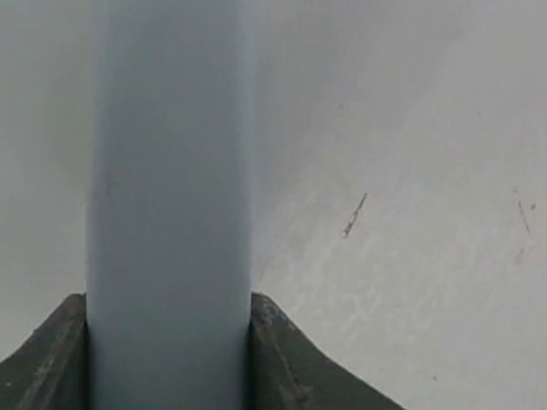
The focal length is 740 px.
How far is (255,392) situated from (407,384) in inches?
2.60

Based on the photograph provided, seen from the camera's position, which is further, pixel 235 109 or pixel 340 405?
pixel 235 109

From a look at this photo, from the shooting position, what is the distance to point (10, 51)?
0.151 metres

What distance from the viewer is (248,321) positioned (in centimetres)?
12.9

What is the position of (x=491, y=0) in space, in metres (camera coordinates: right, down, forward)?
(0.046, -0.043, 0.164)

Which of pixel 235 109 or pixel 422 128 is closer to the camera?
pixel 235 109

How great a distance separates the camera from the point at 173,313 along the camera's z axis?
0.123m

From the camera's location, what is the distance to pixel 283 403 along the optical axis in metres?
0.096

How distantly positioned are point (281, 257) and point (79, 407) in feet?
0.208

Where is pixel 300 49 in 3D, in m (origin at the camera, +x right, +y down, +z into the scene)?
(0.005, -0.033, 0.160)

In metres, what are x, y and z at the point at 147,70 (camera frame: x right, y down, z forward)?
(-0.022, -0.023, 0.125)

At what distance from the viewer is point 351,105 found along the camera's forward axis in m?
0.164

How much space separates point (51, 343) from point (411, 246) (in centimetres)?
9.1

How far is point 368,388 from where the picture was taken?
0.315 ft

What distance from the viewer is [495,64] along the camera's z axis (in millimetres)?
166

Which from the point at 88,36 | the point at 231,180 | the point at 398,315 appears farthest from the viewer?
the point at 398,315

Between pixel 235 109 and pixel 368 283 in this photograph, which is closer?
pixel 235 109

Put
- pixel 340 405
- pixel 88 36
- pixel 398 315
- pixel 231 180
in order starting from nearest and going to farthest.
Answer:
pixel 340 405
pixel 231 180
pixel 88 36
pixel 398 315

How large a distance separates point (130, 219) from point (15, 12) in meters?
0.059

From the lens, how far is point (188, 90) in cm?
12.6

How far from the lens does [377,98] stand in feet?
0.539

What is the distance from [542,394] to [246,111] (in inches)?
4.27

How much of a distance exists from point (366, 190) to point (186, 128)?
56 mm
